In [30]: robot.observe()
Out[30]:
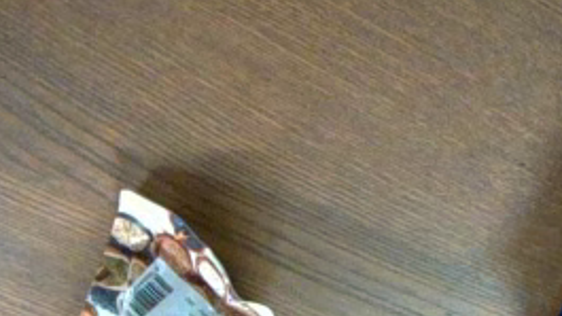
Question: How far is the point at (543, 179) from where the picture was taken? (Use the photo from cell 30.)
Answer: About 32.1 cm.

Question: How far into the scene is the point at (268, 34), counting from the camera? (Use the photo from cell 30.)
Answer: About 30.6 cm.

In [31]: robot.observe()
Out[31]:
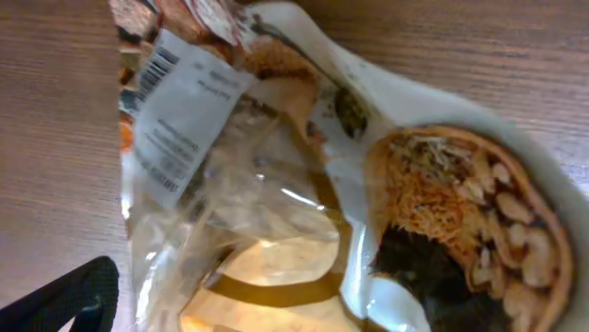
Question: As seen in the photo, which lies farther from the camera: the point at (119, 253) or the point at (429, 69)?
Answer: The point at (119, 253).

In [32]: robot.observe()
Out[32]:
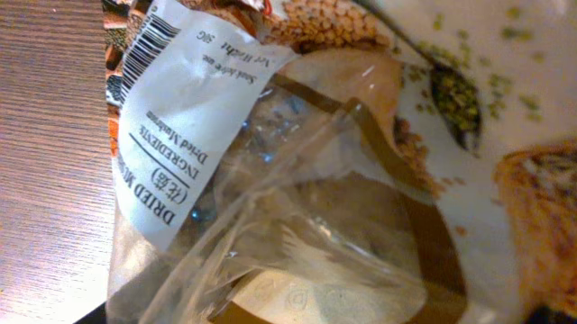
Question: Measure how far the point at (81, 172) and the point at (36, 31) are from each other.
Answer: About 5.2 cm.

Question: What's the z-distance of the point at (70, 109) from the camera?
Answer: About 10.5 cm.

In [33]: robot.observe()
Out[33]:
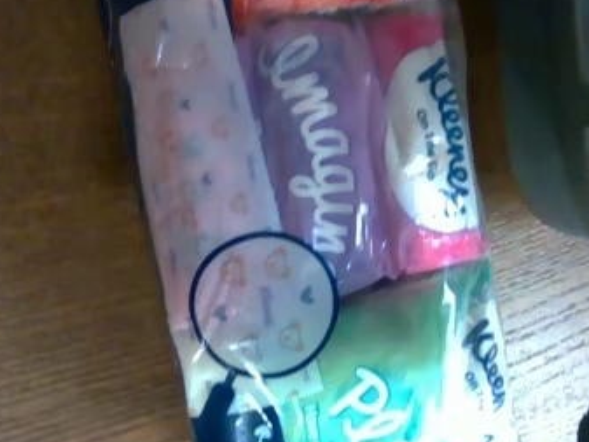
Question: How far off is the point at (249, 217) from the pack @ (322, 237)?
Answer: About 1.4 cm.

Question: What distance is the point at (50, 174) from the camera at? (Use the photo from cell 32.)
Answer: About 12.2 cm.

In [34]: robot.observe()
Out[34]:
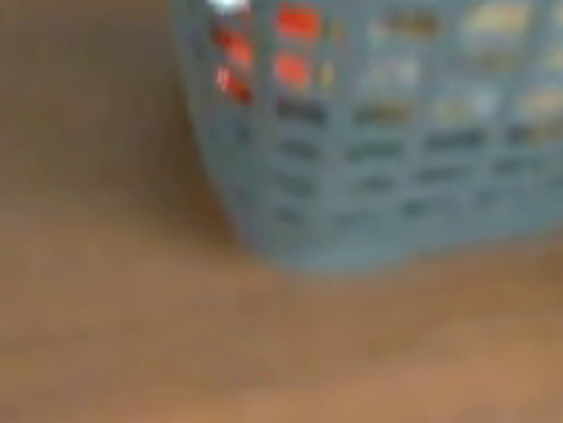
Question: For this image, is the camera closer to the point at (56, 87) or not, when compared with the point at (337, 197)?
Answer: No.

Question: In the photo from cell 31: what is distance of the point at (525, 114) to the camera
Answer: About 9.5 cm.

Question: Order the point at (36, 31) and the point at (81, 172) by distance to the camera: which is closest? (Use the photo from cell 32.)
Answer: The point at (36, 31).

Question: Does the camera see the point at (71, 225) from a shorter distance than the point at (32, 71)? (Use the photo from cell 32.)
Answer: No.

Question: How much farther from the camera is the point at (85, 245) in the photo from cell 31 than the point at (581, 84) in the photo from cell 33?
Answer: 4.2 cm.

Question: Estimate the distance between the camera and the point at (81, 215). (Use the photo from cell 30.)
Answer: About 31.9 cm.

